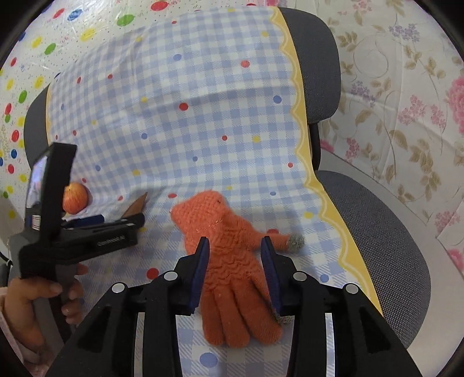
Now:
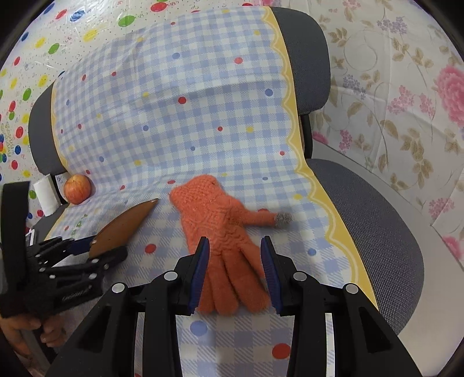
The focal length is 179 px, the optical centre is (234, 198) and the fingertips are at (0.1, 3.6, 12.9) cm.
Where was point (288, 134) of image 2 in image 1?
[296, 145]
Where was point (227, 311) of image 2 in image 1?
[237, 343]
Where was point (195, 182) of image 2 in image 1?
[198, 199]
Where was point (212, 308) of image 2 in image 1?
[222, 341]
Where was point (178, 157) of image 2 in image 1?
[179, 168]
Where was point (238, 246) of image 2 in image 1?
[248, 275]
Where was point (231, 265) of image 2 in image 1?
[241, 296]
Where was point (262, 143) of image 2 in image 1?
[269, 154]
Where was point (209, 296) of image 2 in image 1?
[219, 327]
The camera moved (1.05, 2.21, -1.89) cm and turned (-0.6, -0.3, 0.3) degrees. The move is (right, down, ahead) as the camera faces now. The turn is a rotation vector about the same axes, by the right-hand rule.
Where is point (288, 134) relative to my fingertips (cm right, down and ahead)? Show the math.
Same point in image 1: (296, 145)
Lens distortion: small
Without the rotation = (296, 145) rotated by (0.6, 0.3, -0.3) degrees = (297, 143)
Shift in x = 297 - 288 = 9 px, too small to triangulate
Depth by eye: about 31.5 cm
Right of the camera: about 10.3 cm
Down from the camera: about -12.1 cm
Offset = (right, down, depth) - fingertips = (10.3, -12.1, 31.5) - (0.1, 3.6, 12.9) = (10.2, -15.7, 18.6) cm
Is that point where the fingertips would close? no
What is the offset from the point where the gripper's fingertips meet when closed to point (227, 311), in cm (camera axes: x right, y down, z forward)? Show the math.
Same point in image 1: (237, 343)
Lens distortion: too large to triangulate
Depth by eye: about 13.0 cm
Right of the camera: about -0.6 cm
Down from the camera: about 9.6 cm
Offset = (right, down, depth) - fingertips = (-0.6, 9.6, 13.0) - (0.1, 3.6, 12.9) = (-0.7, 6.0, 0.1) cm
Is that point where the fingertips would close? no
